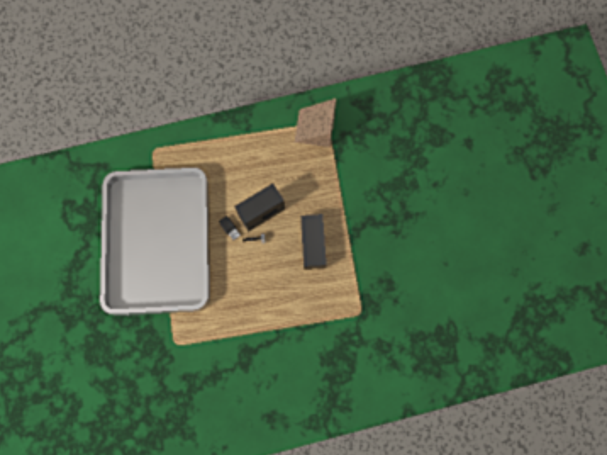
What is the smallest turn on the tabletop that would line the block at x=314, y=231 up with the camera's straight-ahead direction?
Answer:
1 degree
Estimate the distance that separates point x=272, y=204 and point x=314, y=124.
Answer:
14.2 centimetres
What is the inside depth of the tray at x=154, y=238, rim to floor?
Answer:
2.2 centimetres
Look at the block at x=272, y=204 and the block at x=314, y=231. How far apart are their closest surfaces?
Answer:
2.8 centimetres
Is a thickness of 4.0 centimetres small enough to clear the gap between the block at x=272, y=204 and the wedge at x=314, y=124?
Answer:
yes
